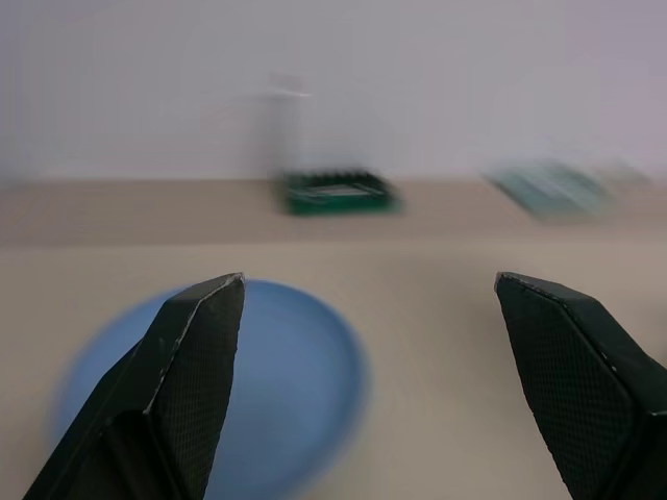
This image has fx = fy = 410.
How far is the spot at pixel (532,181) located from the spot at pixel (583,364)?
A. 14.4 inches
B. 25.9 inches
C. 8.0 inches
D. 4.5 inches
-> B.
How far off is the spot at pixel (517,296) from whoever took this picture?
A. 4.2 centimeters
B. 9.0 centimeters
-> B.
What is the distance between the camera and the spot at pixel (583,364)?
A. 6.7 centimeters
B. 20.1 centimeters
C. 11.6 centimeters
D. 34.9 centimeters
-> A.
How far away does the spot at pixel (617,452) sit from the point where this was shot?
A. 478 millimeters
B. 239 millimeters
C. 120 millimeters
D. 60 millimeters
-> D.
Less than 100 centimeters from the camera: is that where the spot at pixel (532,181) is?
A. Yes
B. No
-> A.
